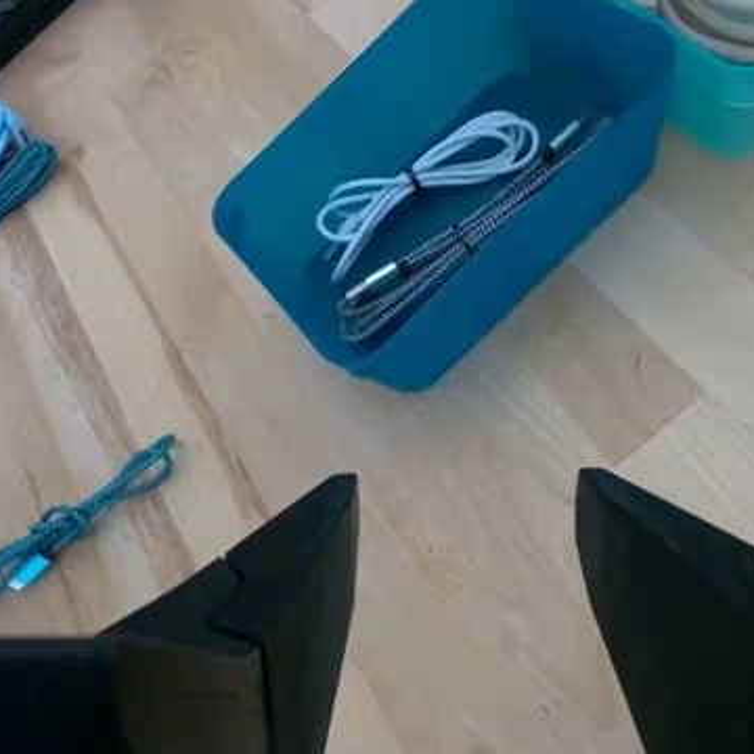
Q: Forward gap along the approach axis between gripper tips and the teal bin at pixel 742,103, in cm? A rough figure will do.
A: 20cm
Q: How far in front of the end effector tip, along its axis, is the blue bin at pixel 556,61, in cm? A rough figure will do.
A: 28cm
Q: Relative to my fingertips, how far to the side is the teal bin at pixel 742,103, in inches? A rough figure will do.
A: right by 5in
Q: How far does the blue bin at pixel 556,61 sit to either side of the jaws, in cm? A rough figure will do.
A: right by 7cm
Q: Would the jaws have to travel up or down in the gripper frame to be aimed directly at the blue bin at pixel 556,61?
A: up
